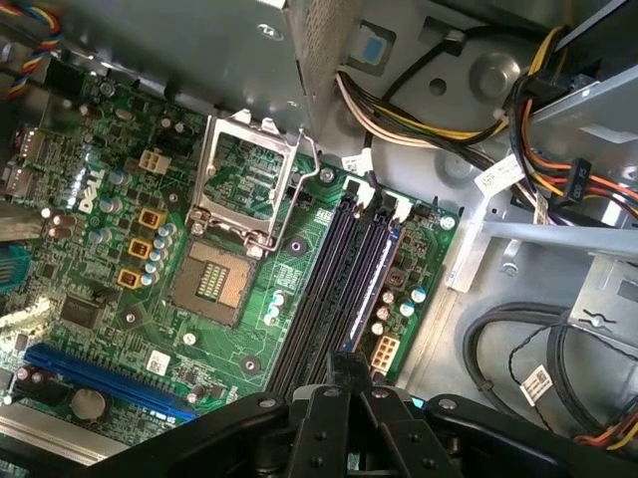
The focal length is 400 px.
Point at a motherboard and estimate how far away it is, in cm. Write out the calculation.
Location: (202, 259)
Edge pixels: (39, 231), (409, 347)
Apparent size = √((409 − 39)² + (347 − 231)²) = 388 px
Actual size ≈ 22.6 cm
Distance from the camera = focal length × actual size ÷ apparent size = 400 × 22.6 ÷ 388 = 23.3 cm
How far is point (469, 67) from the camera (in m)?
0.22
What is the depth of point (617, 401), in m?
0.24
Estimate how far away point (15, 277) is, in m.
0.22
